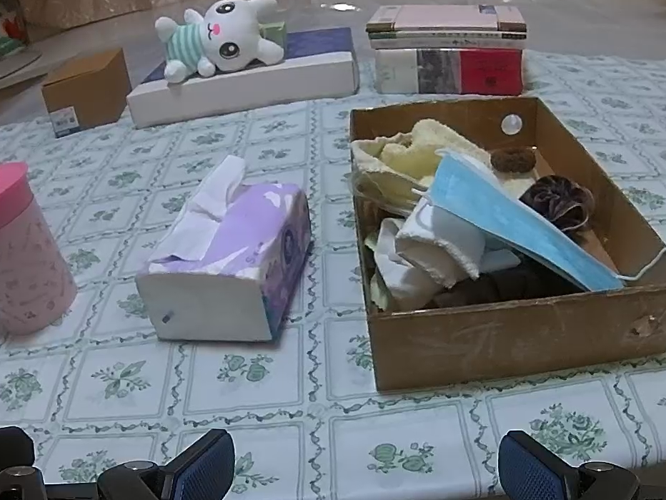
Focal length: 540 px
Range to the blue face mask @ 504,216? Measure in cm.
35.4 cm
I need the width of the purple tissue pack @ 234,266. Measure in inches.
4.1 in
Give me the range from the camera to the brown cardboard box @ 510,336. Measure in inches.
12.4 in
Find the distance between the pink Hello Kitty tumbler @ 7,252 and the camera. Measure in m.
0.373 m
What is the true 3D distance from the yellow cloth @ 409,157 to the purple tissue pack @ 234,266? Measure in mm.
181 mm
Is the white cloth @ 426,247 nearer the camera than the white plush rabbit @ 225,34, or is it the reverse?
the white cloth
